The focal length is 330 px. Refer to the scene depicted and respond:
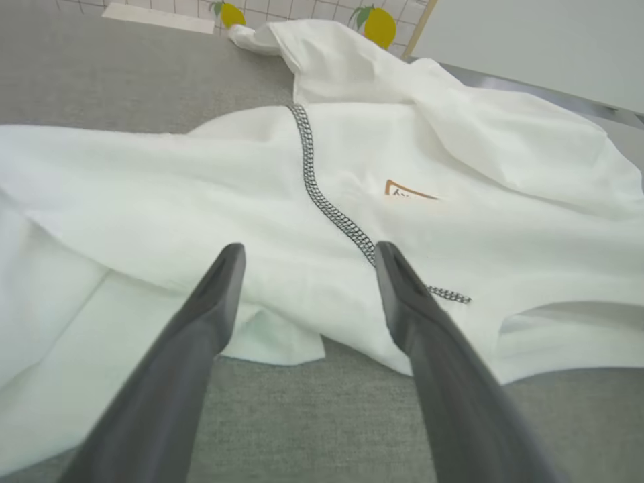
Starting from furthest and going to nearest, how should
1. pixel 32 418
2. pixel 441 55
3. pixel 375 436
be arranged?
pixel 441 55
pixel 375 436
pixel 32 418

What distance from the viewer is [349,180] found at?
207mm

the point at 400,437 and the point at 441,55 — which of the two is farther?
the point at 441,55

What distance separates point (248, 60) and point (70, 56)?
128 mm

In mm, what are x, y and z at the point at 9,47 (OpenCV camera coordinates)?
(-211, -132, 195)

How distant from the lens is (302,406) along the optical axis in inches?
5.48

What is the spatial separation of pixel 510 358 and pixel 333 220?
12.1cm

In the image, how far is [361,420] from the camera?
144 mm

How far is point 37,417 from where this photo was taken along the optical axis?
0.11 meters

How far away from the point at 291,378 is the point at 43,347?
99mm

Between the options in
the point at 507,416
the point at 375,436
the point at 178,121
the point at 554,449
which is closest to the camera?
the point at 507,416

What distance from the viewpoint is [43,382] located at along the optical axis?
0.377 ft

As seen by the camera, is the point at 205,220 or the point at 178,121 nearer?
the point at 205,220

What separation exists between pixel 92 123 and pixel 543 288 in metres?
0.28

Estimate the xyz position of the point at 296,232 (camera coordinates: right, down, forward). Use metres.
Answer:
(-0.014, -0.005, 0.173)

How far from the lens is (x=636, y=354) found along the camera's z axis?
0.21m

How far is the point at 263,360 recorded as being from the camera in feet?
0.48

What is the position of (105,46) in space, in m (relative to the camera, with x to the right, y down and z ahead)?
(-0.159, -0.143, 0.222)

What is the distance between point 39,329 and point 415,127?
0.24 meters

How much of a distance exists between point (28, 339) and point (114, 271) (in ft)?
0.13

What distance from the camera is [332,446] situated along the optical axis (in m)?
0.14

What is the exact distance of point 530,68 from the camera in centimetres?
106.7

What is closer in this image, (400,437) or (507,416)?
(507,416)
